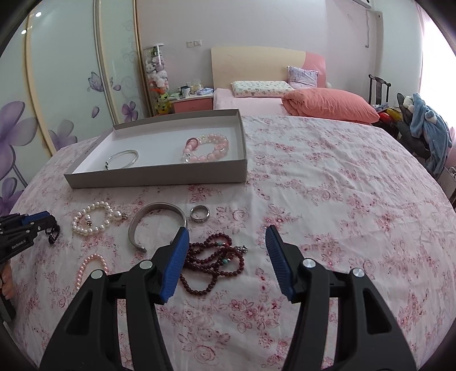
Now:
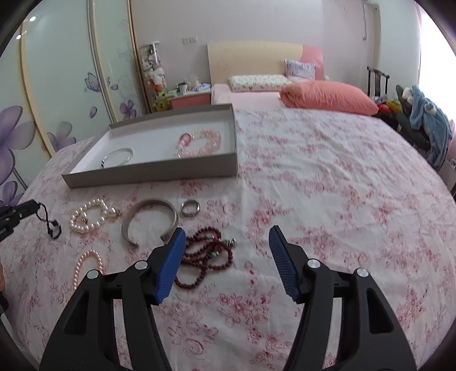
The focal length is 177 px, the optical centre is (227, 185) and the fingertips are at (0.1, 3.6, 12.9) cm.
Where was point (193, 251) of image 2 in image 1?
[204, 257]
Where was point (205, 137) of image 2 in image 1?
[212, 142]
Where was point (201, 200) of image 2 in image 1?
[210, 206]
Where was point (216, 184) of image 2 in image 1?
[225, 190]
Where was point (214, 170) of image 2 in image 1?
[223, 176]
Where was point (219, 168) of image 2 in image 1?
[228, 174]
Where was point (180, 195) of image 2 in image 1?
[188, 200]
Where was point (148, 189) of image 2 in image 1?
[155, 193]
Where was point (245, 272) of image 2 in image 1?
[256, 279]
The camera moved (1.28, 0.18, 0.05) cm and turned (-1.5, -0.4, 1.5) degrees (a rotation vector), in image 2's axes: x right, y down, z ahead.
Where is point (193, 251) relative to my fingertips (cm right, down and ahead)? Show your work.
Match in image 1: (204, 257)
Lens distortion: small
Without the rotation = (204, 257) rotated by (1.5, 0.4, -1.5) degrees = (207, 252)
Disparity in x = 207 - 193 = 14 px
Pixels from centre = 207 - 227 = -20 px
Depth = (focal length * move right - pixels from centre * move ahead) / disparity = (177 * 1.28 - (-20) * 0.05) / 14 = (226.56 - (-1)) / 14 = 227.56 / 14 = 16.3 cm
Right of the camera: about -3.4 cm
Down from the camera: about 6.5 cm
Offset = (right, down, depth) - fingertips = (-3.4, 6.5, 16.3) - (0.1, 3.6, 12.9) = (-3.5, 2.9, 3.4) cm
Would closing now pinch that exact spot? no
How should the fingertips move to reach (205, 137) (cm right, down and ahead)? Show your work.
Match in image 1: (212, 142)
Lens distortion: small
Without the rotation = (212, 142) rotated by (1.5, 0.4, -1.5) degrees = (212, 137)
Disparity in x = 212 - 205 = 7 px, too small to triangulate
Depth by eye: about 29.5 cm
Right of the camera: about -3.8 cm
Down from the camera: about -8.3 cm
Offset = (right, down, depth) - fingertips = (-3.8, -8.3, 29.5) - (0.1, 3.6, 12.9) = (-3.9, -11.9, 16.6) cm
Would closing now pinch that exact spot? no
